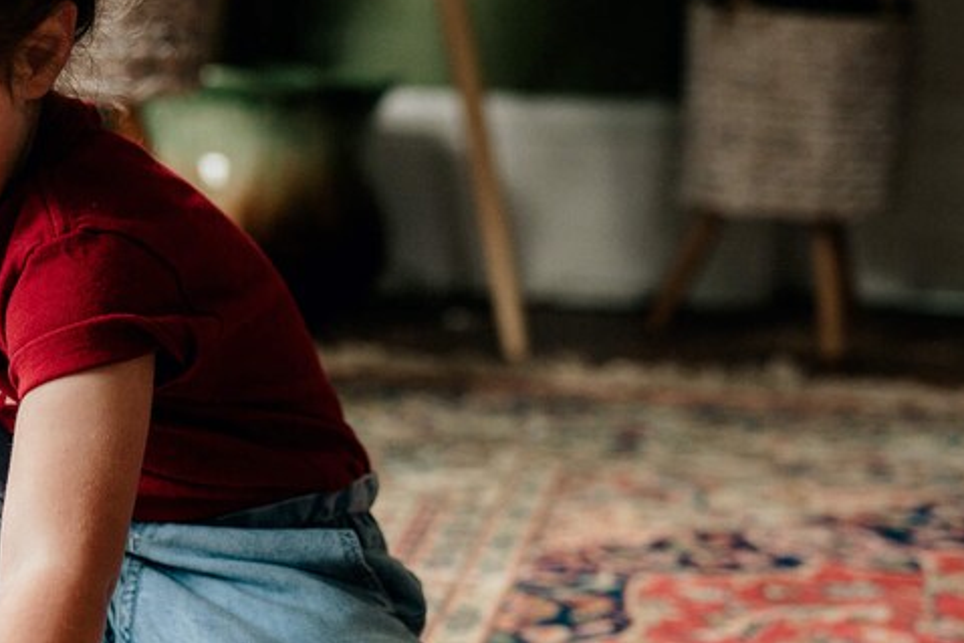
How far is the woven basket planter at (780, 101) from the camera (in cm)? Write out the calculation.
Edge pixels: (685, 113), (901, 113)
True span ≈ 27.3 cm
Span in pixels = 901 - 685 = 216 px
Focal length ≈ 2040 px
Depth = focal length · true span / span in pixels = 2040 · 27.3 / 216 = 257.8 cm
